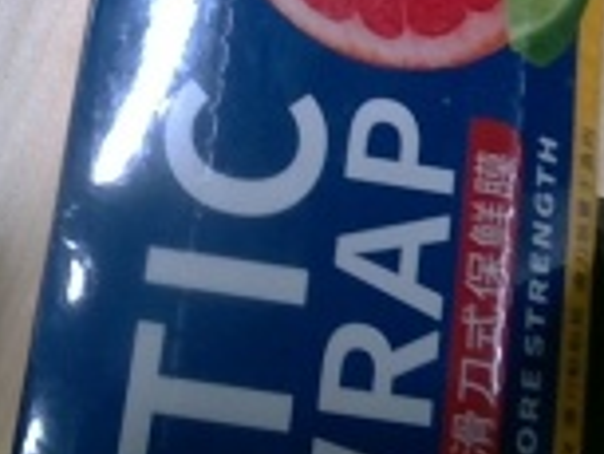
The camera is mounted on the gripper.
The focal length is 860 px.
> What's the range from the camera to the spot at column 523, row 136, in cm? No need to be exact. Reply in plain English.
It's roughly 8 cm from the lens.
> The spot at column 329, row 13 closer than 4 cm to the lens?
No.
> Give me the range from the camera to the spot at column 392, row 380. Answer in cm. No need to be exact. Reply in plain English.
It's about 7 cm away.
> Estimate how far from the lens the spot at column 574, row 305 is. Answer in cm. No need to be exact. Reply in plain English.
The depth is 8 cm.
